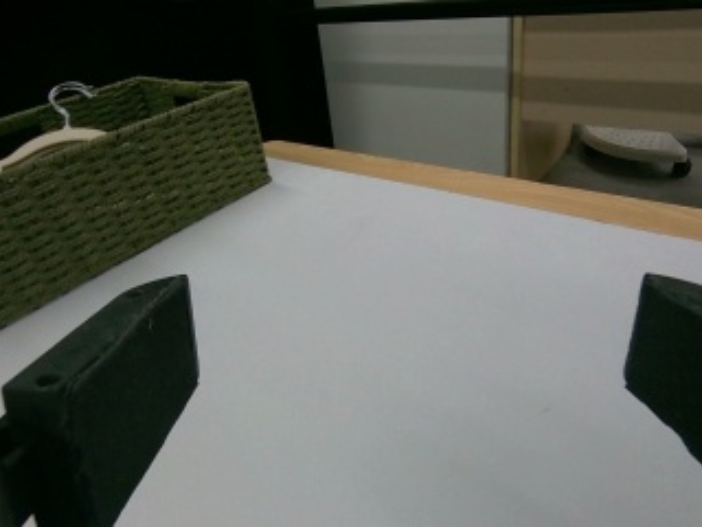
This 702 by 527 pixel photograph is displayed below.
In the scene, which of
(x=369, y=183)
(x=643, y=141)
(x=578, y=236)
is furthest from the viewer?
(x=643, y=141)

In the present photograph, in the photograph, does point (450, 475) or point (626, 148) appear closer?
point (450, 475)

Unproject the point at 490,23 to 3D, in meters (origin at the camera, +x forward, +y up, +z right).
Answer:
(1.367, 0.700, 0.406)

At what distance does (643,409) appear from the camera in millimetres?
258

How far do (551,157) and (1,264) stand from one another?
71.65 inches

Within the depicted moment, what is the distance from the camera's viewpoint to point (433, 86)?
1.567m

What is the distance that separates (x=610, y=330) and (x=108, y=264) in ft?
1.465

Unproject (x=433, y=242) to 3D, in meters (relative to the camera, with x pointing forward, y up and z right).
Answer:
(0.434, 0.019, 0.075)

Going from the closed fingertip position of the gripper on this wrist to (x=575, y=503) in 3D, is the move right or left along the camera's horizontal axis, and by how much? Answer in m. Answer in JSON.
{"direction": "right", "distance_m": 0.095}

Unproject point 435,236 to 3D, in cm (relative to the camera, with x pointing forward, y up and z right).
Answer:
(44.3, 2.6, 7.9)

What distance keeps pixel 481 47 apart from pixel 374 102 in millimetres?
442

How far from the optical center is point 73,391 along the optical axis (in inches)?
2.35

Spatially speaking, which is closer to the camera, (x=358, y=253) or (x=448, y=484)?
(x=448, y=484)

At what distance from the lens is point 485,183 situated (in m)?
0.556

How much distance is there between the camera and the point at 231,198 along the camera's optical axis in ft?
1.863

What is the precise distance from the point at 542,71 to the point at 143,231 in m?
1.293

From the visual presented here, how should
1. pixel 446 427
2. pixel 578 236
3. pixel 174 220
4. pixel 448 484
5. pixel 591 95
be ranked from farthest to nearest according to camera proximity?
pixel 591 95, pixel 174 220, pixel 578 236, pixel 446 427, pixel 448 484

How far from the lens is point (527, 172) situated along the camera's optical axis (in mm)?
1647

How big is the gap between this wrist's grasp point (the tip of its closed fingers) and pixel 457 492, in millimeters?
172

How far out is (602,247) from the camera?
0.387m

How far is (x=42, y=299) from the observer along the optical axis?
440 millimetres

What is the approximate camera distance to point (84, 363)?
6.4 cm

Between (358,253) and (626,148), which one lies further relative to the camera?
(626,148)

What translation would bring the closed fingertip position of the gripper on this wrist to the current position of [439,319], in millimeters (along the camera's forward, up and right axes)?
(235, -34, 52)

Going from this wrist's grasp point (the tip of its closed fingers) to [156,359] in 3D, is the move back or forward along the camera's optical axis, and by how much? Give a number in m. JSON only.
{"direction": "back", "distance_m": 0.033}

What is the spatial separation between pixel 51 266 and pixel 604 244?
48.7 centimetres

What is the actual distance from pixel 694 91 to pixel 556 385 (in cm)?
127.4
